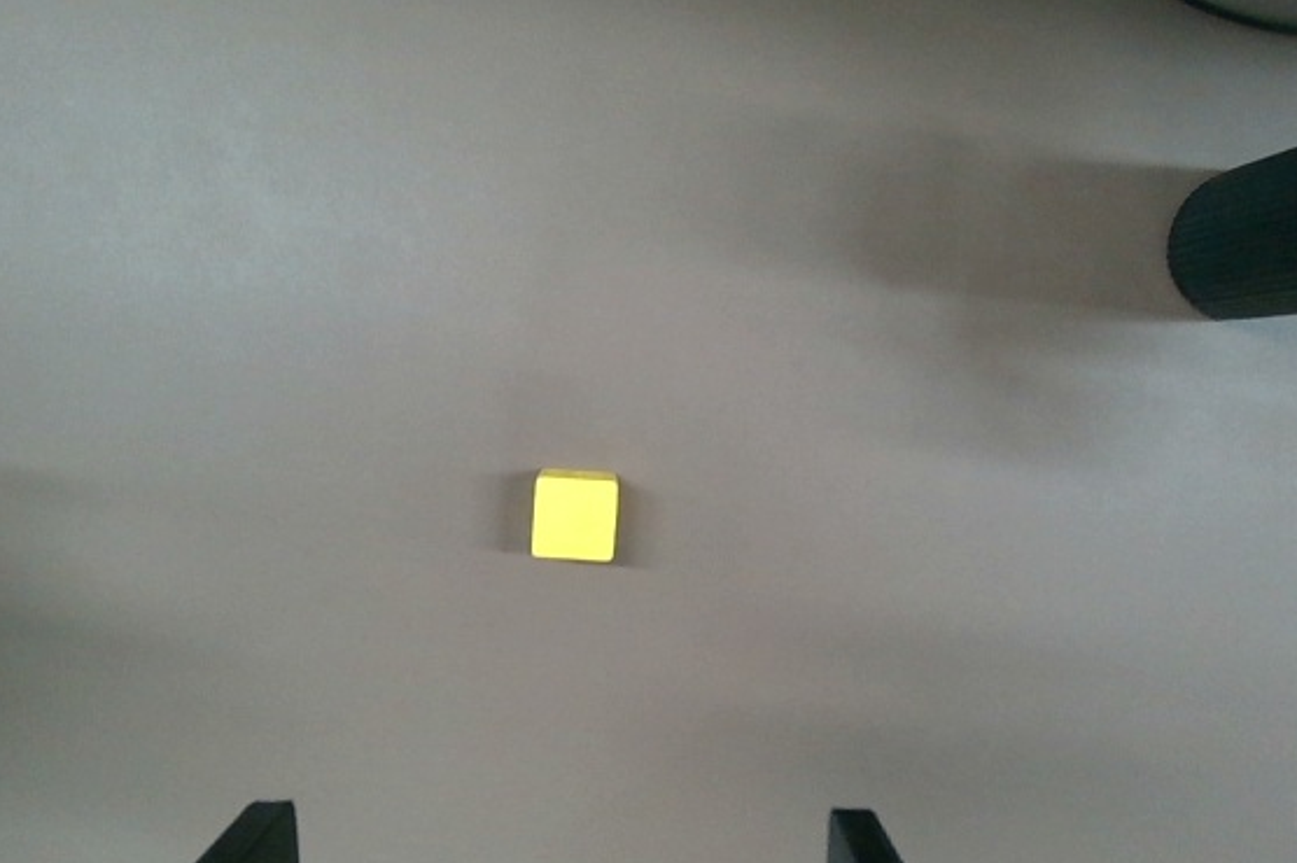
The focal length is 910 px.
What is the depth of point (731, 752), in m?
0.625
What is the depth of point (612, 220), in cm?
57.2
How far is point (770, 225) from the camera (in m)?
0.576
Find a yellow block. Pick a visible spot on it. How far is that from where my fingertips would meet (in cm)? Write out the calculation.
Where the fingertips would meet: at (571, 831), depth ≈ 16.4 cm
Yellow block: at (575, 511), depth ≈ 54.8 cm
Ahead = object depth − fingertip depth = 54.8 − 16.4 = 38.4 cm
Right of the fingertips ≈ -2.3 cm
Down from the fingertips ≈ -5.4 cm
Straight-line distance = √(ahead² + right² + down²) = √(38.4² + (-2.3)² + (-5.4)²) = 38.8 cm
